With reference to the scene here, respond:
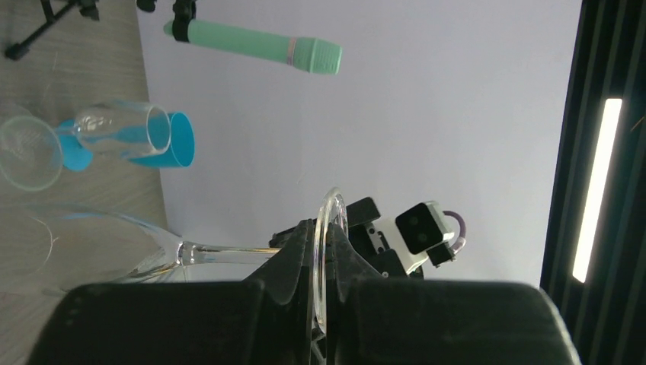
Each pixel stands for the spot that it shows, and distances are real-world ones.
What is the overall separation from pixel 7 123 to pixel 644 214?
96.32 inches

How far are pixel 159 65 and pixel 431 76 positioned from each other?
59.2cm

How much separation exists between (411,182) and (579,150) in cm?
203.8

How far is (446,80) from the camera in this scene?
0.724 m

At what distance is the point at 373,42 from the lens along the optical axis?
0.702 m

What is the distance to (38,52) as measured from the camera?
1.410ft

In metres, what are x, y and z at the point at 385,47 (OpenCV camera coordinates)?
(0.135, -0.292, 0.705)

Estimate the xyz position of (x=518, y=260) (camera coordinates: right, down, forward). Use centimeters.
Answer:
(49.9, 19.8, 83.4)

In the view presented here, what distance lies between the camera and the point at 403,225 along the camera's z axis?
32.6 cm

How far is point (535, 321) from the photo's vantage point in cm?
3.1

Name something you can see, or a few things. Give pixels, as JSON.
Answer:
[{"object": "clear wine glass", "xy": [228, 249]}]

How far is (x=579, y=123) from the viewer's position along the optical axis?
214.7 cm

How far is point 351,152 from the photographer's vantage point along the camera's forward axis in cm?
76.0

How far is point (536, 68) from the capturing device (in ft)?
2.358

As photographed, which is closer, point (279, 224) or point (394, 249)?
point (394, 249)

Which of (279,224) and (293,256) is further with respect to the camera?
(279,224)

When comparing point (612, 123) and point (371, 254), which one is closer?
point (371, 254)

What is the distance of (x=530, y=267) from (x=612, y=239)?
5.253 ft
